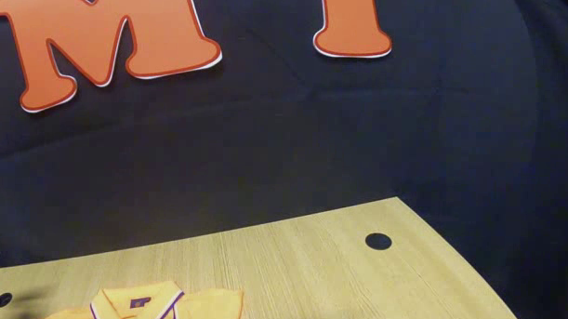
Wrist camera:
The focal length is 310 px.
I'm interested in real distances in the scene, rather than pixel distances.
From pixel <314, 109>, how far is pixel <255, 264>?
It's about 329 mm.
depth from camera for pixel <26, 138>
Approximately 381 mm.
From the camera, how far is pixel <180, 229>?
565 mm or so.
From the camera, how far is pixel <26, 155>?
It's roughly 392 mm from the lens.
